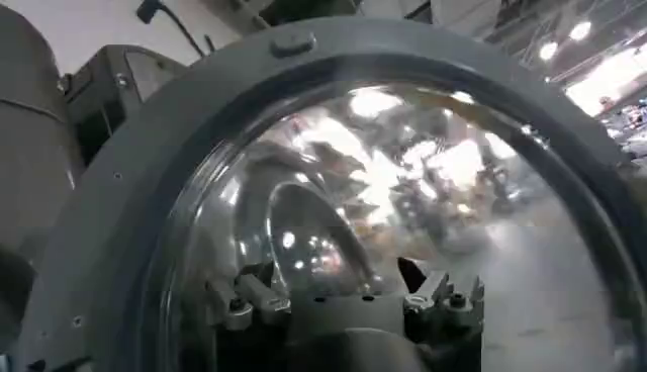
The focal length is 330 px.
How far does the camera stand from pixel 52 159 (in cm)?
37.9

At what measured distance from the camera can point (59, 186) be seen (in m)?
0.371

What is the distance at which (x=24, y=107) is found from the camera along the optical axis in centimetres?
37.9

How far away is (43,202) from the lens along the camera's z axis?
346 mm

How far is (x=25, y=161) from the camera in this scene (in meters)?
0.351

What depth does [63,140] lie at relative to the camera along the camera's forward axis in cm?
40.3
